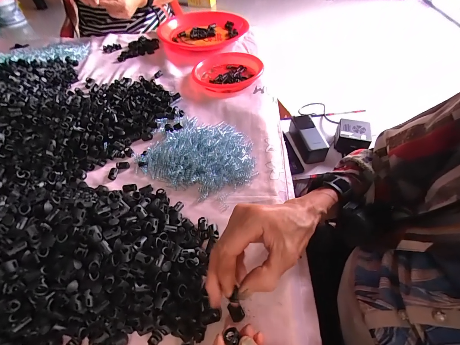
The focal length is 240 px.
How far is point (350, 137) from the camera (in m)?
0.57
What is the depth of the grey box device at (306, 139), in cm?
61.1
